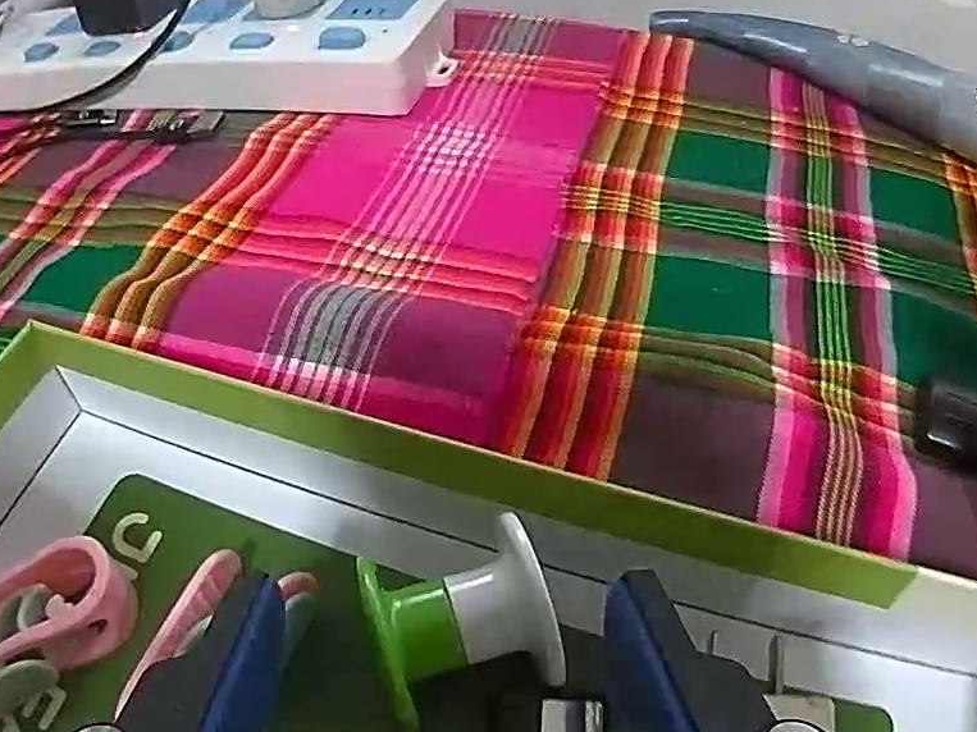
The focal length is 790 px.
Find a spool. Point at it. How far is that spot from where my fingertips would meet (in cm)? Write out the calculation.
Where the fingertips would meet: pixel (444, 609), depth ≈ 12.9 cm
Spool: pixel (432, 628), depth ≈ 13.0 cm
Ahead = object depth - fingertip depth = 13.0 - 12.9 = 0.1 cm
Right of the fingertips ≈ -0.2 cm
Down from the fingertips ≈ 0.4 cm
Total distance = √(ahead² + right² + down²) = √(0.1² + (-0.2)² + 0.4²) = 0.5 cm
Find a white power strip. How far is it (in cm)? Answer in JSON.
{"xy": [361, 50], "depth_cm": 27.8}
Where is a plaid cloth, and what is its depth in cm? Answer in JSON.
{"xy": [660, 265], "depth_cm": 22.7}
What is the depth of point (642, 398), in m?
0.18
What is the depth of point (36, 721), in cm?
14.4
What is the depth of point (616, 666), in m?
0.11
